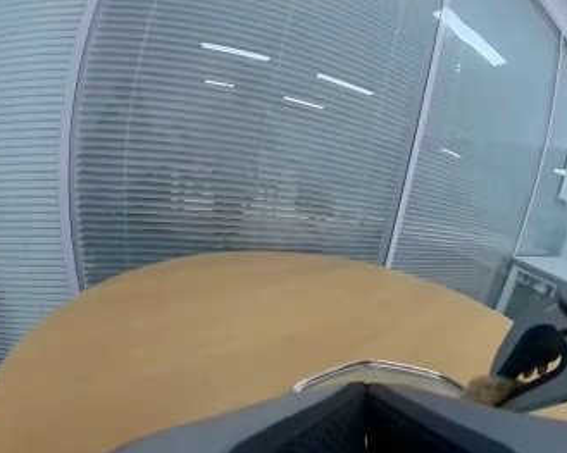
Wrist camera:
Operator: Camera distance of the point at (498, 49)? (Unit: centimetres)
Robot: 86.6 centimetres
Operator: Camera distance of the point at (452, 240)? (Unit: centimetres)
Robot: 107.5 centimetres
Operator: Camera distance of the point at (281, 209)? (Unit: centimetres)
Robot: 86.0 centimetres
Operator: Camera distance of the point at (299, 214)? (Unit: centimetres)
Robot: 87.8 centimetres
